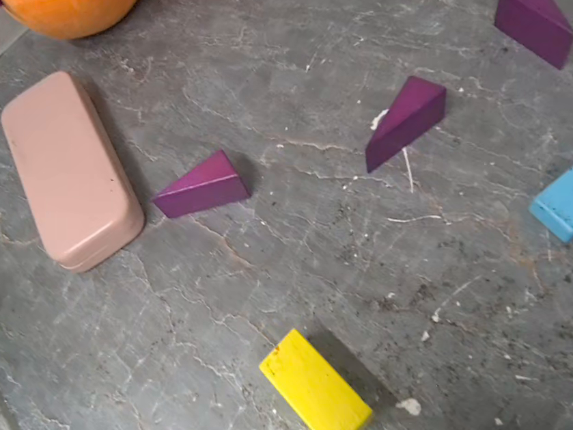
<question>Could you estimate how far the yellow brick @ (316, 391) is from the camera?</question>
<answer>around 23.6 centimetres</answer>
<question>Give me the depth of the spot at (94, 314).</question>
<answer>around 32.1 centimetres</answer>
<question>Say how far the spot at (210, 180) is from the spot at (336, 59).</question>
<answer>around 14.0 centimetres</answer>
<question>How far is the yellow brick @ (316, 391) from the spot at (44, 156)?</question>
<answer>around 26.5 centimetres</answer>
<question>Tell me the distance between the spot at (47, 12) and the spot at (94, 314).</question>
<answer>around 23.3 centimetres</answer>
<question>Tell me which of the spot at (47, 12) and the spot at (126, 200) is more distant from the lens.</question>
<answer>the spot at (47, 12)</answer>
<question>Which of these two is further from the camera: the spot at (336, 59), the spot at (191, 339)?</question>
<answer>the spot at (336, 59)</answer>
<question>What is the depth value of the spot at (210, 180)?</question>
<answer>around 31.2 centimetres</answer>
